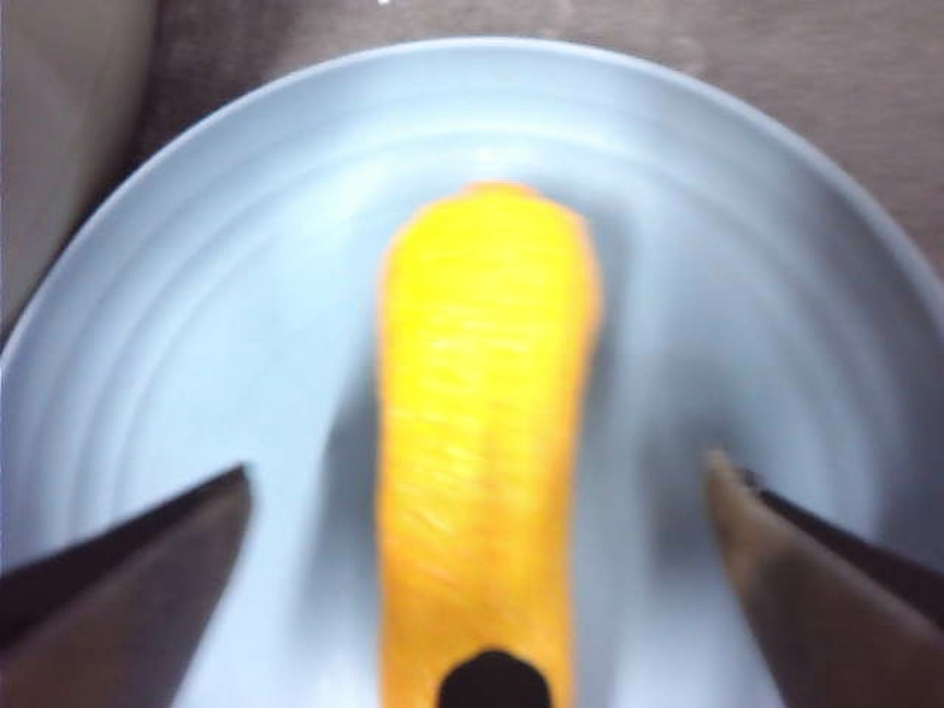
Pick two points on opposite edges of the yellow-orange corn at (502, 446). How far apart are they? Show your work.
Actual span: about 3.5 cm
Endpoints: (380, 445), (573, 447)
Apparent span = sqrt((573 - 380)^2 + (447 - 445)^2) = 193 px
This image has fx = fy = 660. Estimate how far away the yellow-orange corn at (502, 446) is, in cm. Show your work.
Distance from the camera = focal length * actual span / apparent span = 660 * 3.5 / 193 = 12.0 cm
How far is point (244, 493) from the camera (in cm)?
11.1
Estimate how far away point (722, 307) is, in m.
0.142
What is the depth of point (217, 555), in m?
0.102
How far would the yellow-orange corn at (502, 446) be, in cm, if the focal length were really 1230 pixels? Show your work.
Distance from the camera = focal length * actual span / apparent span = 1230 * 3.5 / 193 = 22.3 cm
